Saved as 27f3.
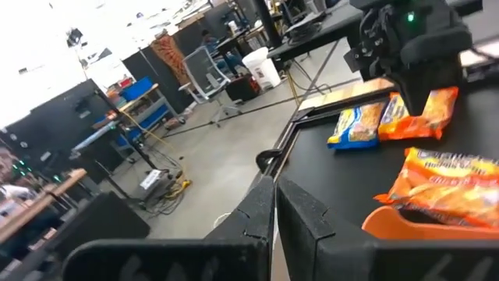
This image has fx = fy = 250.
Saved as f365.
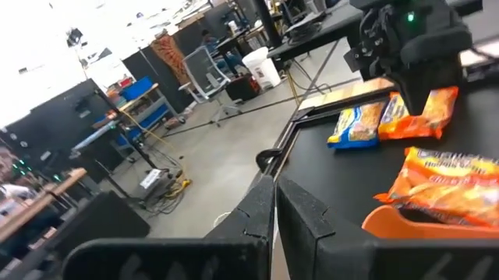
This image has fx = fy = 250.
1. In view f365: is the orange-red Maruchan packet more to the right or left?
Right.
